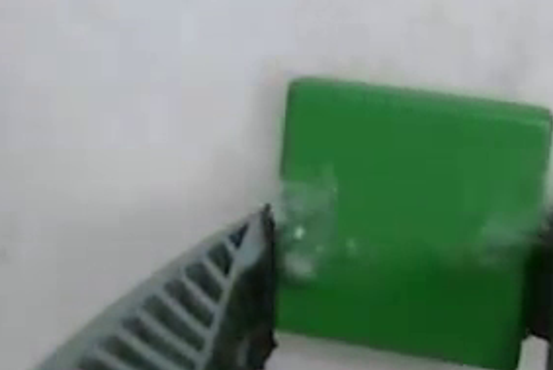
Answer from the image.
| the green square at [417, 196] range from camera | 11.3 centimeters |
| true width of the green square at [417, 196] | 3.4 centimeters |
